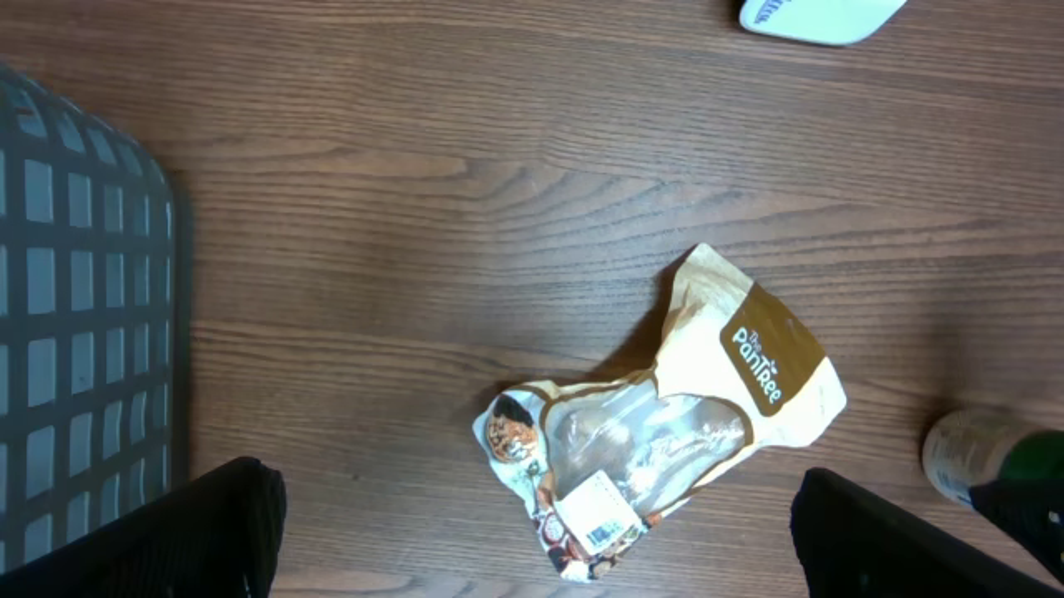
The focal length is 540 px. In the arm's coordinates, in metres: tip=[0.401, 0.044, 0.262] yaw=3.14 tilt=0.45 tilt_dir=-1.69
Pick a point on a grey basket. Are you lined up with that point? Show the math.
Grey basket: at (90, 331)
Going straight down, the gripper lands at: (510, 346)
Offset right in the picture ≈ -0.188 m
Offset up in the picture ≈ 0.018 m
Picture right, in the arm's axes = (cos(yaw), sin(yaw)) = (cos(3.14), sin(3.14)) = (-1.000, 0.002)
Picture up, in the arm's axes = (-sin(yaw), cos(yaw)) = (-0.002, -1.000)
Move = offset right * picture right + offset up * picture up = -0.188 * (-1.000, 0.002) + 0.018 * (-0.002, -1.000) = (0.188, -0.018) m
New position = tip + move = (0.401, 0.044) + (0.188, -0.018) = (0.589, 0.026) m
Distance to move = sqrt(0.188^2 + (-0.018)^2) = 0.189 m
Lined up (within 0.02 m)? 0.189 >= 0.02, so no
